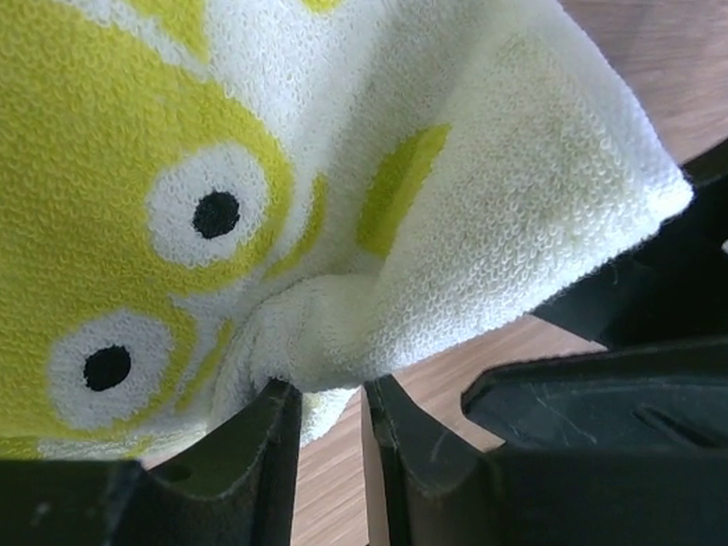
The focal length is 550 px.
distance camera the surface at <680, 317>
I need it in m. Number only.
0.183
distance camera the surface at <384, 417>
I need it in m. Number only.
0.097
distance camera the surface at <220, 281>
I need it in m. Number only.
0.123
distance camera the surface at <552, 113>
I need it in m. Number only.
0.097
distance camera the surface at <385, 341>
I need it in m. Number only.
0.113
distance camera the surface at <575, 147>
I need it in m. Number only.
0.094
